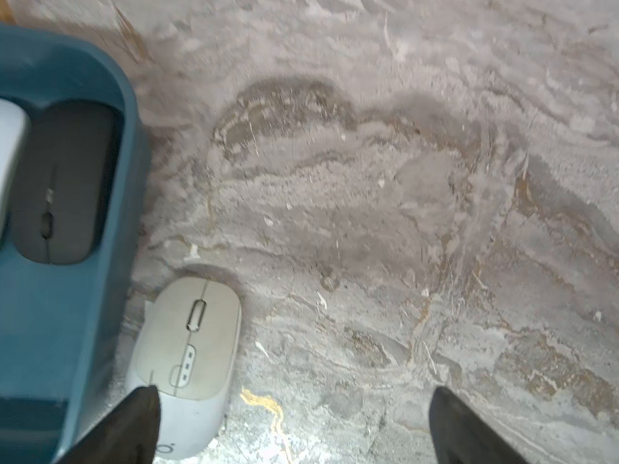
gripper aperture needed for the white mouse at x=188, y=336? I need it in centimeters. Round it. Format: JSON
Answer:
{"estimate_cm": 6}
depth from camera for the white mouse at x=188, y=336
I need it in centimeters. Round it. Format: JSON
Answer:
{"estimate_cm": 20}
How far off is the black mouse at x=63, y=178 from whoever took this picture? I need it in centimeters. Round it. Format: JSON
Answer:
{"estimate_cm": 22}
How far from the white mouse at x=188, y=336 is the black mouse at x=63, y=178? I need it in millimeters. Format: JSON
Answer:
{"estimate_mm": 131}
